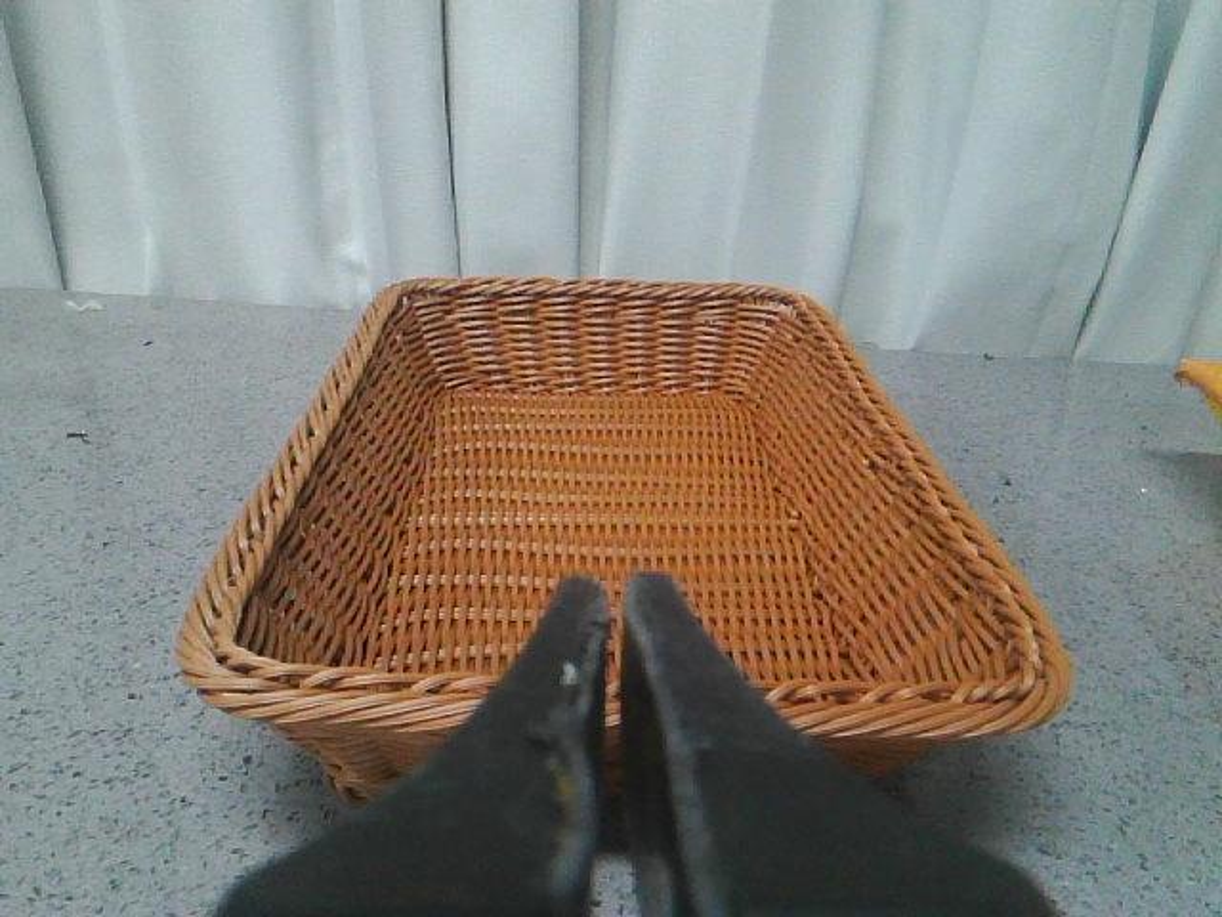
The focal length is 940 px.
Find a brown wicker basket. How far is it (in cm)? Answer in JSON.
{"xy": [510, 434], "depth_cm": 47.5}
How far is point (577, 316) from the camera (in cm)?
52.4
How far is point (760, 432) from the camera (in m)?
0.491
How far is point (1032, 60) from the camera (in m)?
0.555
